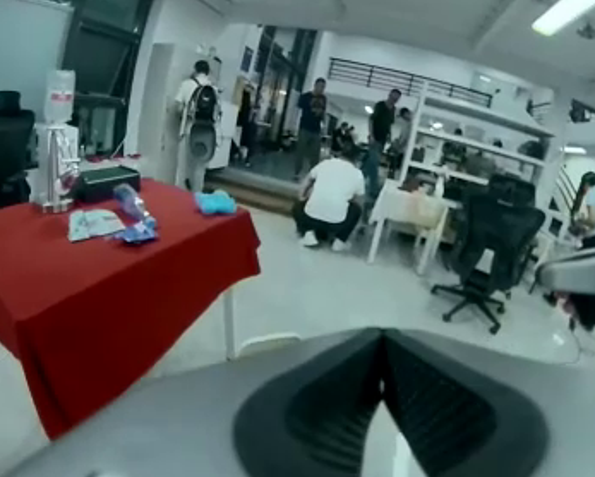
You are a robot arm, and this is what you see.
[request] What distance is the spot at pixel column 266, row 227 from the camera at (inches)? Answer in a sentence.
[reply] The distance between the lens and the spot at pixel column 266, row 227 is 118.5in.
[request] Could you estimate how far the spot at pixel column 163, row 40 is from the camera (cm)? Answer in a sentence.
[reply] Looking through the camera, the spot at pixel column 163, row 40 is about 279.7cm away.
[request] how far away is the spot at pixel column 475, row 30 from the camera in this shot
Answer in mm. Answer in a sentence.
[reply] The camera sees the spot at pixel column 475, row 30 at a depth of 2118mm.
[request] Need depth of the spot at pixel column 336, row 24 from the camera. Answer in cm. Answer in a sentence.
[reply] The estimated depth of the spot at pixel column 336, row 24 from the camera is 298.8cm.
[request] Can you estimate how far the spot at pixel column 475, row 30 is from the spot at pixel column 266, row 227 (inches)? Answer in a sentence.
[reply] From the spot at pixel column 266, row 227 to the spot at pixel column 475, row 30 it is 144.6in.
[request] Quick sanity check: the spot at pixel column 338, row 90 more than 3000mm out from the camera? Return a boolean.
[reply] true
